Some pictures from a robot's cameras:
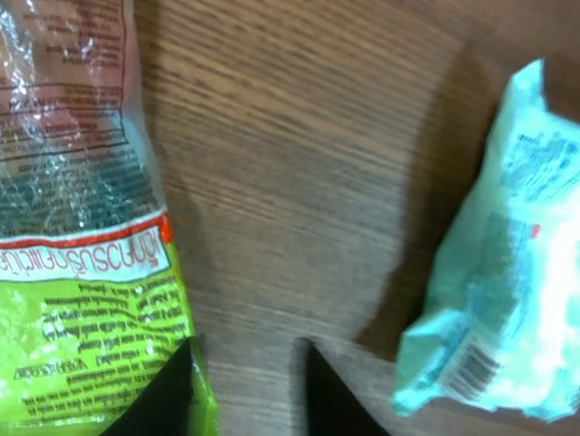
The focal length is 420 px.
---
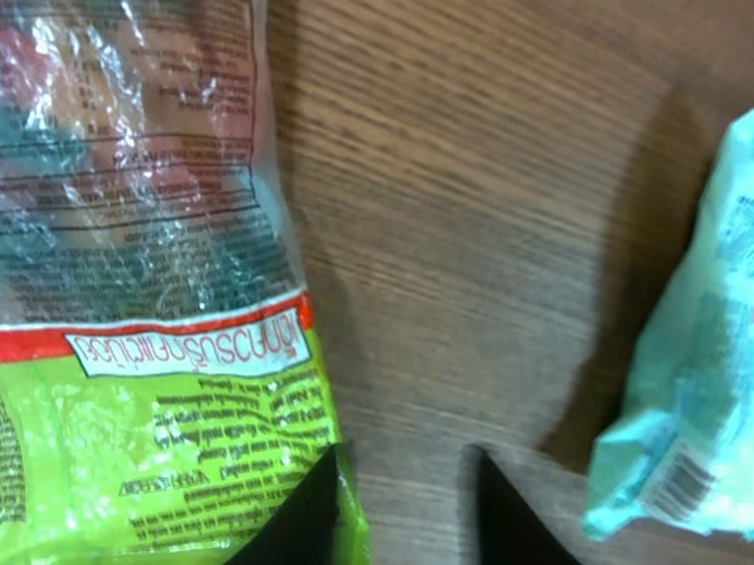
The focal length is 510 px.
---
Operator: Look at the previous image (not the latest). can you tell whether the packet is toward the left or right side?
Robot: right
